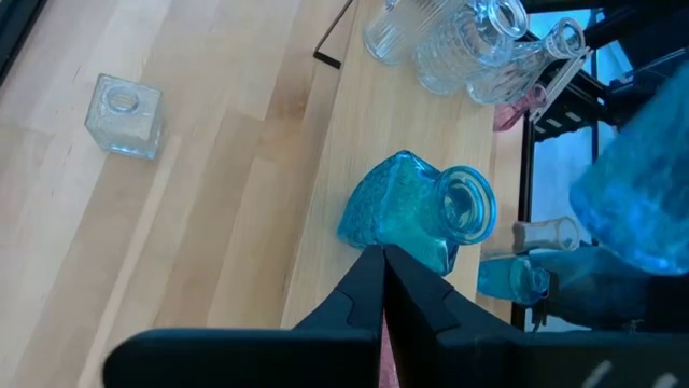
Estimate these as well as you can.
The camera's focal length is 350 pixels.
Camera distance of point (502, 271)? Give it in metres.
0.506 m.
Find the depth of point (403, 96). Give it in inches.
14.1 in.
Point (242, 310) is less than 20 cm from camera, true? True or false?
False.
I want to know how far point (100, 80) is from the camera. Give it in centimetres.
30.2 cm.
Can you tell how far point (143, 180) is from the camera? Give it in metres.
0.369 m.
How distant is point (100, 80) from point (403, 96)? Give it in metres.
0.279 m.
